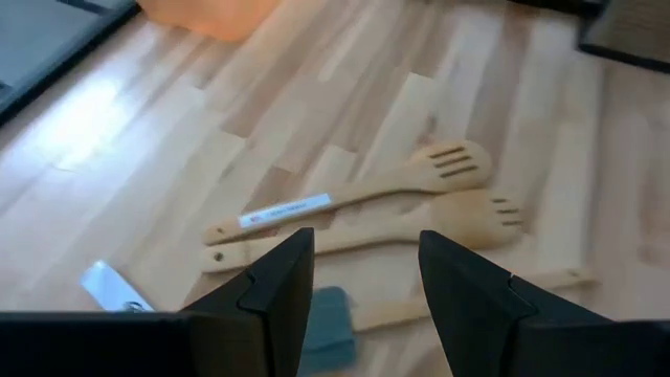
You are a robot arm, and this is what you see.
- how far is the white label at column 283, row 211 in front of gripper along the direction its pointing
(in mm)
- 206 mm along the approach axis.
- The white label at column 283, row 211 — left of the gripper or not? Reply YES or NO.
- YES
